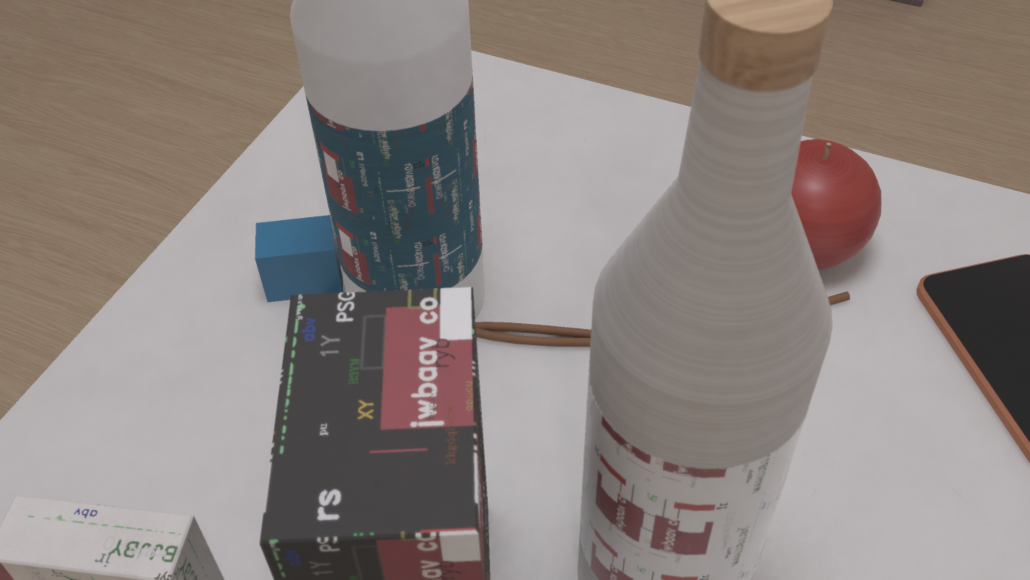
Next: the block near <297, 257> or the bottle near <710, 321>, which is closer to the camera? bottle
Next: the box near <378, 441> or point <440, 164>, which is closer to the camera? box near <378, 441>
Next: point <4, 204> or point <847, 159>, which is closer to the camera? point <847, 159>
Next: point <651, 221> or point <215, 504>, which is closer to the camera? point <651, 221>
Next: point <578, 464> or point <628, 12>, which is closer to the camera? point <578, 464>
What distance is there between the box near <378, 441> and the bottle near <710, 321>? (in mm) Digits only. 114
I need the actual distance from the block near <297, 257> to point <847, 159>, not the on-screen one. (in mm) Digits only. 297
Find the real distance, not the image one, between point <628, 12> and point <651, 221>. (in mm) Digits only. 1616
